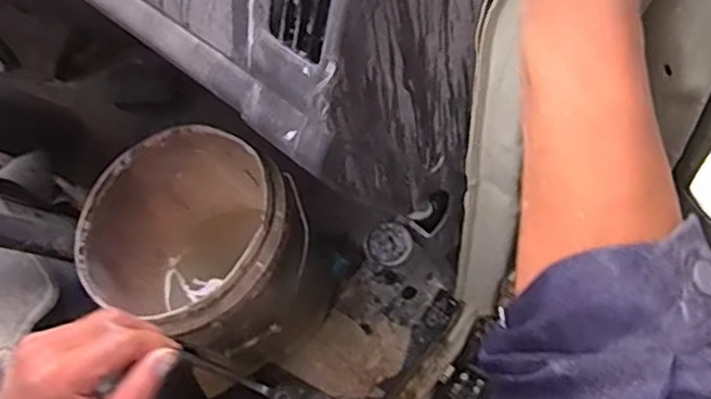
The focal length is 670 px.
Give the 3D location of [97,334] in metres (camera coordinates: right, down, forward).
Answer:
(-0.177, 0.092, 0.459)

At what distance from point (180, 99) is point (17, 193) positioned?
13.41 inches

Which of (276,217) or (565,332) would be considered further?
(276,217)

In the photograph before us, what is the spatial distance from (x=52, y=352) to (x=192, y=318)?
0.982 ft

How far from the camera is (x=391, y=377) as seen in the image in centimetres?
95.8

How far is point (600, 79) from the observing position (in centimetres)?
27.1

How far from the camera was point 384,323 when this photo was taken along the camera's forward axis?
991mm

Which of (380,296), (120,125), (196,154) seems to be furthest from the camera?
(120,125)

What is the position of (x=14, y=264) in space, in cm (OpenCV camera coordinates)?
(-41.8, 7.9, 82.3)

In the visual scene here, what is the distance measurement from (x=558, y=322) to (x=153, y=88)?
1.055m

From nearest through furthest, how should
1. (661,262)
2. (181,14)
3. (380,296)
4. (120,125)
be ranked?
1. (661,262)
2. (181,14)
3. (380,296)
4. (120,125)

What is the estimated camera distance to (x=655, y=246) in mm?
268

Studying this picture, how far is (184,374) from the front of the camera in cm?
97.2

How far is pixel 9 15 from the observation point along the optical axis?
121.6 centimetres

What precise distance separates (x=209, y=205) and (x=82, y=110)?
1.343 feet

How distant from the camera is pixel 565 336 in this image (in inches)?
11.21

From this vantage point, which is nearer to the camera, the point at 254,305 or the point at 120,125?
the point at 254,305

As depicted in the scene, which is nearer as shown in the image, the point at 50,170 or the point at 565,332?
the point at 565,332

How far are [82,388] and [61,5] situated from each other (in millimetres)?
964

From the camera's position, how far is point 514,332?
30.2 cm

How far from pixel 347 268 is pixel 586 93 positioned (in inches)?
30.56

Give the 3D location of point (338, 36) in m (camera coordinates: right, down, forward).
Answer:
(-0.010, -0.100, 0.412)

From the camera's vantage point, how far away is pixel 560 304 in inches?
11.28
